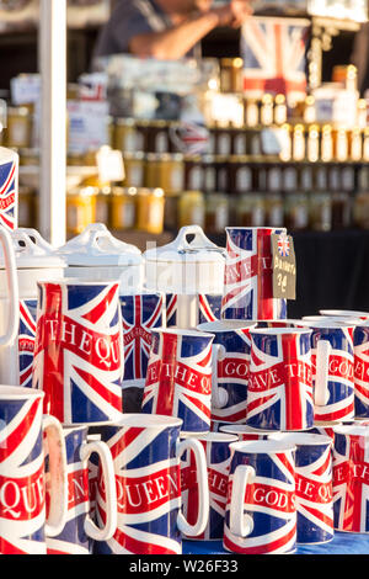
[INFO] farther target (the white canister located at (187,275), the union jack mug located at (79,350)): The white canister.
[INFO] length estimate for the union jack mug located at (79,350): 0.14 m.
[INFO] nearest pick (the mug rim located at (78,281), the ceramic lid located at (99,249)): The mug rim.
[INFO] the white canister located at (187,275) span across: 0.12 m.
[INFO] 3D dist the union jack mug located at (79,350) to the white canister located at (187,275): 0.38 m.
